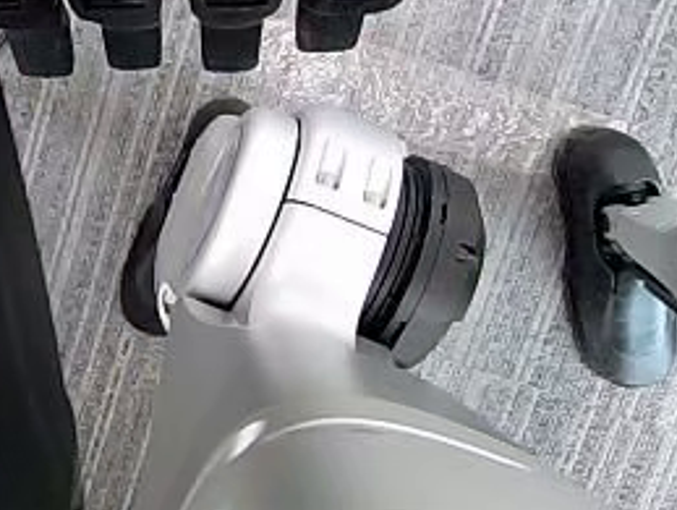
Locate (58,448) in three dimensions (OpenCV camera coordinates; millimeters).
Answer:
(-28, 19, 77)

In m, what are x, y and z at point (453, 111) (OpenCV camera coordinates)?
(0.086, -0.111, 0.641)

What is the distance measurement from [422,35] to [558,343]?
0.881ft

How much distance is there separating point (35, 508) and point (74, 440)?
1.8cm

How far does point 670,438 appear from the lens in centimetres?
72.1

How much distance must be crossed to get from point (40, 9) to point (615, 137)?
59.4cm

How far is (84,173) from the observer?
1.972 ft

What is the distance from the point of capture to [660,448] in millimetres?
722

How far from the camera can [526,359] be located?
27.24 inches

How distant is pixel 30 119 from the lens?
58.6 centimetres

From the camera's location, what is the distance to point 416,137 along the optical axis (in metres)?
0.640

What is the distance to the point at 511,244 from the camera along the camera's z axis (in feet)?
2.197

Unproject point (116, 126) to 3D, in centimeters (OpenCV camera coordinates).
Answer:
(-17.2, -9.9, 59.8)

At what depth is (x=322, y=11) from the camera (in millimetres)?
121

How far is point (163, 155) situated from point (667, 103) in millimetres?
384

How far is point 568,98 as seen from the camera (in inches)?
25.67
